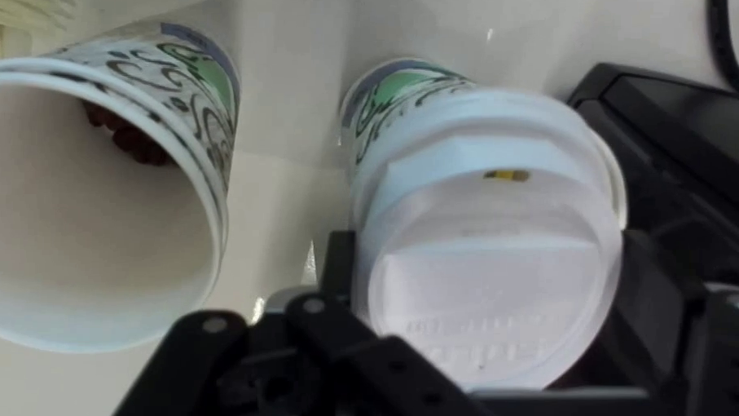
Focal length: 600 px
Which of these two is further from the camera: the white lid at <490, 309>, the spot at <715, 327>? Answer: white lid at <490, 309>
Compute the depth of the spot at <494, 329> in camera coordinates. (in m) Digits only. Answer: 0.162
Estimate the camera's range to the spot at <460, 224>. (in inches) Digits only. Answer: 5.8
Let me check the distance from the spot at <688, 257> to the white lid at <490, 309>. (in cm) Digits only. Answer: 7.1
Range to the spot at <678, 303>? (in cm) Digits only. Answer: 12.9
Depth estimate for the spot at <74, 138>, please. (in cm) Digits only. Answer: 24.1
